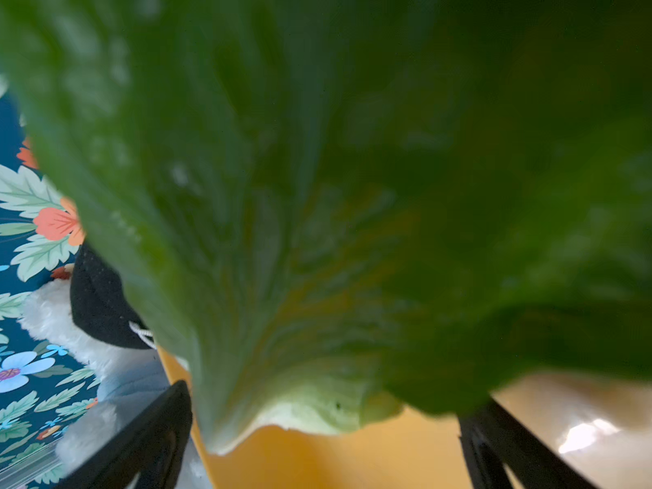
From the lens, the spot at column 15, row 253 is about 9.5 inches away.
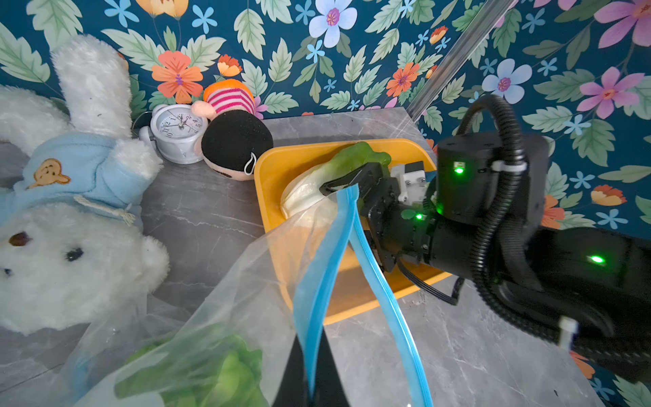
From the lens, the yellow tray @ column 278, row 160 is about 14.4 inches away.
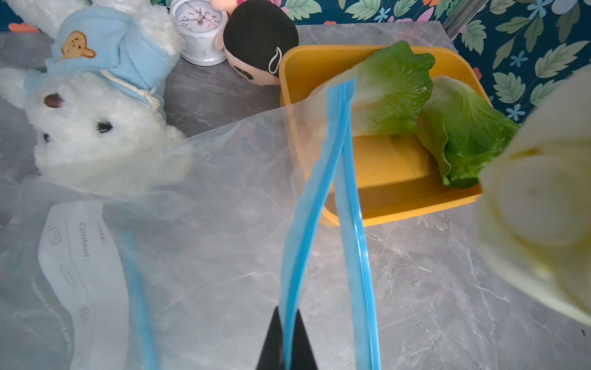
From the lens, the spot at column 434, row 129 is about 13.8 inches away.
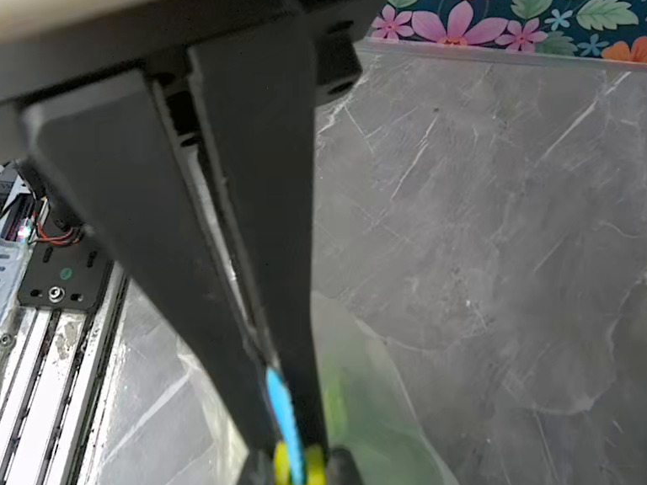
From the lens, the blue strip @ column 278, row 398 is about 4.3 inches away.
